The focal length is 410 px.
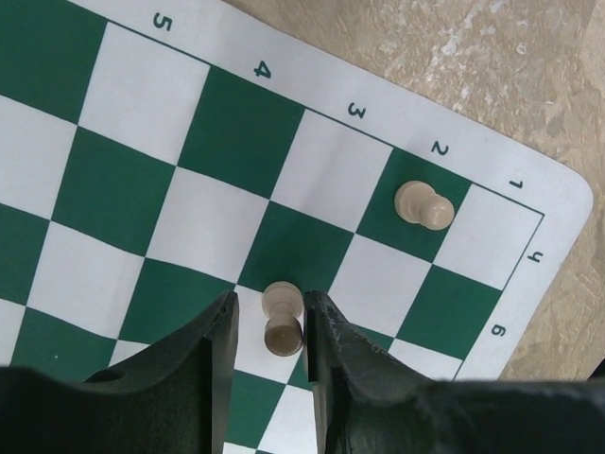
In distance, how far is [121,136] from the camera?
0.469 feet

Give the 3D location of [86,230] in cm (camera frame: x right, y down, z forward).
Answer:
(-8.0, 0.1, 15.0)

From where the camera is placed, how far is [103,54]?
0.14 meters

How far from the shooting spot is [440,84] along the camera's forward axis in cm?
15.4

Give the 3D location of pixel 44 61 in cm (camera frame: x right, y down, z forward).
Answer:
(-8.6, -5.5, 13.4)

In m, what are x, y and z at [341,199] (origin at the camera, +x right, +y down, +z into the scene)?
(0.015, -0.011, 0.159)

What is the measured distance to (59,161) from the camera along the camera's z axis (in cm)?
14.3

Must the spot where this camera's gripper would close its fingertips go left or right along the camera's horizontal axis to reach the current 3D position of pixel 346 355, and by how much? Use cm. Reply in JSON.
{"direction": "right", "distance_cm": 1.9}

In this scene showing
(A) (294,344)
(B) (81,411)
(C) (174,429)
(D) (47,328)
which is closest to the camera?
(B) (81,411)

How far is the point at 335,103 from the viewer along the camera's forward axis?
150mm

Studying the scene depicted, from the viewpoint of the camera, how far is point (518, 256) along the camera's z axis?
0.578 feet

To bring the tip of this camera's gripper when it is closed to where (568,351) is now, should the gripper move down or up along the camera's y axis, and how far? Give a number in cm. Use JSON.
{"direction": "down", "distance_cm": 3.3}

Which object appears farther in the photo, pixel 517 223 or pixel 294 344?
pixel 517 223

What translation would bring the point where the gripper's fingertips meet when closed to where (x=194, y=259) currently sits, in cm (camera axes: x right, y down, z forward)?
(-3.3, -1.4, 1.0)

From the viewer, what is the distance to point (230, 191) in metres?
0.15

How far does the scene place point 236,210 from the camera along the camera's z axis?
0.15 meters

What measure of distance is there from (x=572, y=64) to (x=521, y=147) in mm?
36

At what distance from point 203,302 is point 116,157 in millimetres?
64

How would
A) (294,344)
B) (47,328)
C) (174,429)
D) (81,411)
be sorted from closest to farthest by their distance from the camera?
(81,411) → (174,429) → (294,344) → (47,328)

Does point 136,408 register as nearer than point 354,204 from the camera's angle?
Yes

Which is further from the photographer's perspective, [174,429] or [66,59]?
[66,59]

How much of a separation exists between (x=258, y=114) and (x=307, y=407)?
12.8 cm

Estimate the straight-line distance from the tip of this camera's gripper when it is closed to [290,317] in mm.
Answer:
11

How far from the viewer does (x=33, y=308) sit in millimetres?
155

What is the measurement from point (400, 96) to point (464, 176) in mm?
42

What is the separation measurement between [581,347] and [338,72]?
0.17 meters

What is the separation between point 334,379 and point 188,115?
107mm
